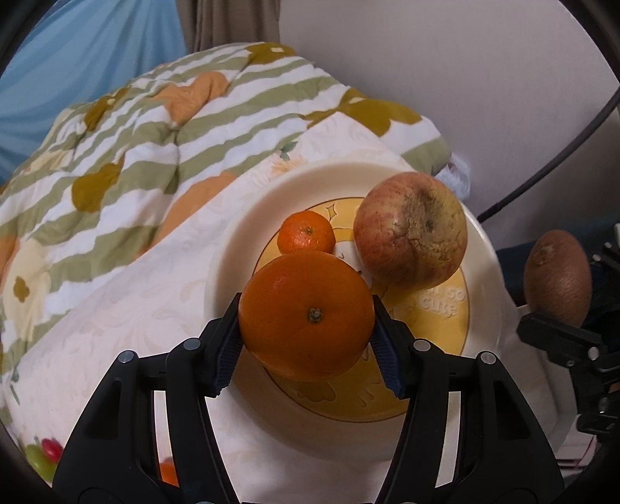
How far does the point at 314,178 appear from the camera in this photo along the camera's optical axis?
6.41 inches

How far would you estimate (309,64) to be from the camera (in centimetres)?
59.5

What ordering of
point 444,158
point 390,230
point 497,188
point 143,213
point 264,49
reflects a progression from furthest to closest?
point 264,49 → point 497,188 → point 444,158 → point 143,213 → point 390,230

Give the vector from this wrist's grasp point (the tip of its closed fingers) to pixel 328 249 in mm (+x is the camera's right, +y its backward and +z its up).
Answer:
(11, -10, 27)

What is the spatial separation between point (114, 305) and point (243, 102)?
56.5 centimetres

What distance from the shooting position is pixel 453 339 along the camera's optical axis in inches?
5.49

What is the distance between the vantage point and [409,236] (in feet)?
0.357

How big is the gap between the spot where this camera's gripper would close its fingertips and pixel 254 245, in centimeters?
4.9

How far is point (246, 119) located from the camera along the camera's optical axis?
0.502 meters

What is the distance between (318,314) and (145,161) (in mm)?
453

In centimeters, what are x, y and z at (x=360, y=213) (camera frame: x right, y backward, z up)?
(2.9, -13.0, 1.3)

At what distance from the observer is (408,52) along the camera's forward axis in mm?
487

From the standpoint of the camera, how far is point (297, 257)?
0.094 meters

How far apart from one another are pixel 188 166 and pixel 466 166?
0.719 meters

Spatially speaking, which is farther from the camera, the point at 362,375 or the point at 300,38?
the point at 300,38

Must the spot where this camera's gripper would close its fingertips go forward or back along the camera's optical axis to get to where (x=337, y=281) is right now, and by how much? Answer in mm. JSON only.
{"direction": "back", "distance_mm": 43}

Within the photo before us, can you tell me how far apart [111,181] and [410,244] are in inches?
21.44

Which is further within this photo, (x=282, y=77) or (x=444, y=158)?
(x=282, y=77)

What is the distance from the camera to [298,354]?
2.98 inches

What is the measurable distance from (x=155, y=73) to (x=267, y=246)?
38.08 inches

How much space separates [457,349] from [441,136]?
414 mm

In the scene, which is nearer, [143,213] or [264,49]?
[143,213]

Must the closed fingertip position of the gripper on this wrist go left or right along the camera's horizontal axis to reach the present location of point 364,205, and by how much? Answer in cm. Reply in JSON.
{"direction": "right", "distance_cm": 3.1}

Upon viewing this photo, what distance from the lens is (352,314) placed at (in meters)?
0.084

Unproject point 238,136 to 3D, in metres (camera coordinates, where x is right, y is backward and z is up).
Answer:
(-0.152, -0.469, 0.218)

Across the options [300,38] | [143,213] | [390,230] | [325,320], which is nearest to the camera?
[325,320]

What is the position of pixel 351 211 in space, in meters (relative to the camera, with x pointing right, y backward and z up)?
(0.032, -0.179, 0.020)
